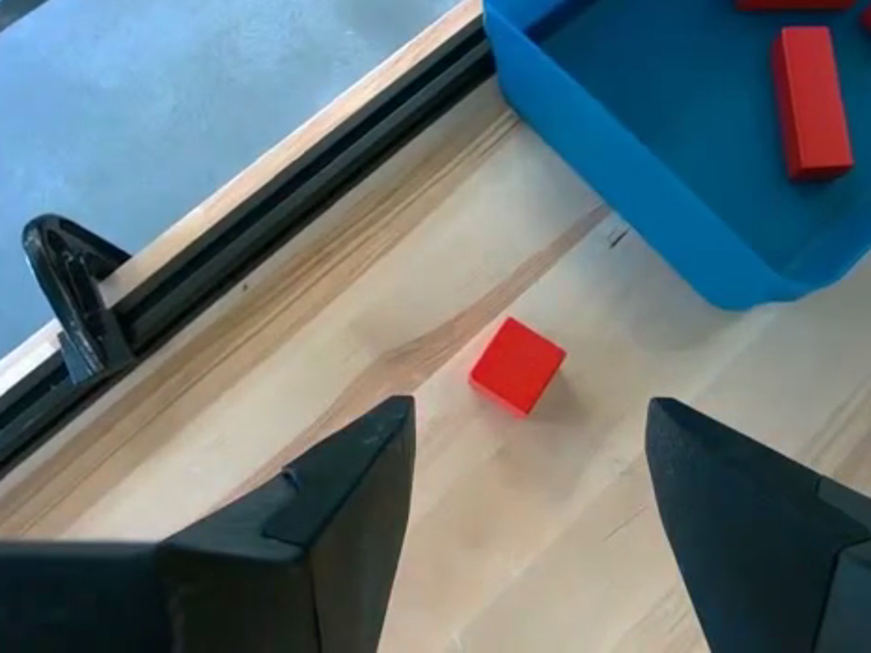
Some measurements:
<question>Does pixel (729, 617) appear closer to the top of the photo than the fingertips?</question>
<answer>No.</answer>
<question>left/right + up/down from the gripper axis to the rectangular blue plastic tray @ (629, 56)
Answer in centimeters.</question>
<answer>6.2 centimeters right, 7.8 centimeters up.</answer>
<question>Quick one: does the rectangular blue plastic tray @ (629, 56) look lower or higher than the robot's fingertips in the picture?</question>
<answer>Higher.</answer>
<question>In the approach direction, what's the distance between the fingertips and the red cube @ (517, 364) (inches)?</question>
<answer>5.0 inches.</answer>
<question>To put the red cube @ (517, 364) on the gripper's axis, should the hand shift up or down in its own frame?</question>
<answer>Down.</answer>
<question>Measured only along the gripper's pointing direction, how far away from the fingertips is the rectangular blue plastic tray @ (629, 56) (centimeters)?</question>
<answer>24.1 centimeters.</answer>
